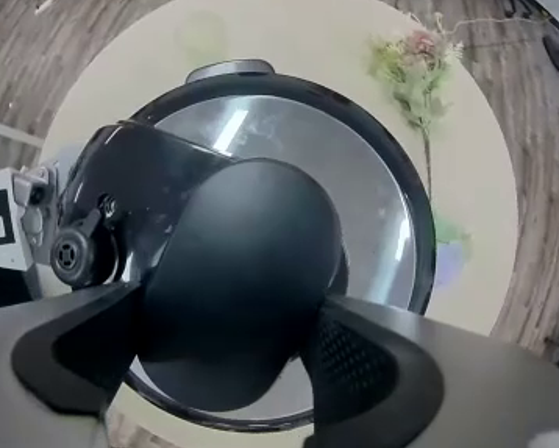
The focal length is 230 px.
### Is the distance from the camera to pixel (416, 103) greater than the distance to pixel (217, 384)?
yep

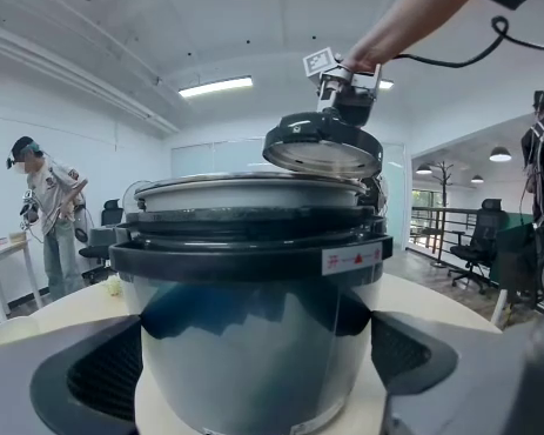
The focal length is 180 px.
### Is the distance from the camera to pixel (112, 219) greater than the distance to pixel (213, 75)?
nope

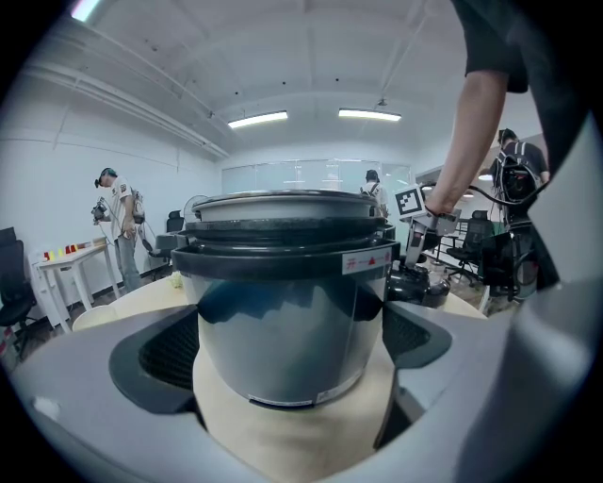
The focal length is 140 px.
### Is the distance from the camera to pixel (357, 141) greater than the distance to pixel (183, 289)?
yep

